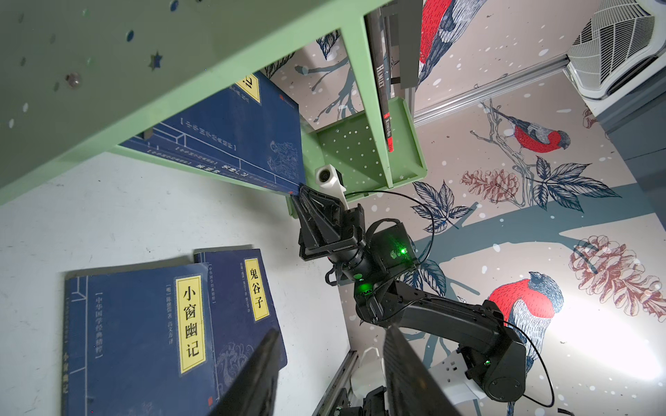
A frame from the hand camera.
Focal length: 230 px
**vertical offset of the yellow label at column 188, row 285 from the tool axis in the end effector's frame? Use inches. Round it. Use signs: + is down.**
5

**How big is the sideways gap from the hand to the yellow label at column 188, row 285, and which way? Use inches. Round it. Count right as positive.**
-7

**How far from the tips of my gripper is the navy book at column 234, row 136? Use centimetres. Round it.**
18

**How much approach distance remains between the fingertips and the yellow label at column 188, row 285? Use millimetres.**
151

